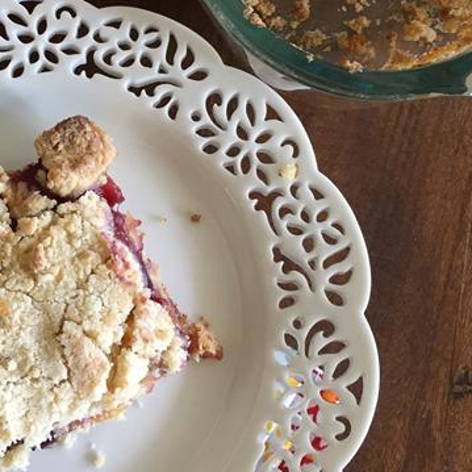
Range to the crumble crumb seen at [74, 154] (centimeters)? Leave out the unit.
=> 44.4
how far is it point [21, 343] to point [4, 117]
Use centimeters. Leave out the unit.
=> 7.8
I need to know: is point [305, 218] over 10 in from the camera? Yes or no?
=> Yes
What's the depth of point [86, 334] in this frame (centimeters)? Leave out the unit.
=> 43.5
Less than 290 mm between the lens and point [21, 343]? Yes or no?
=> No
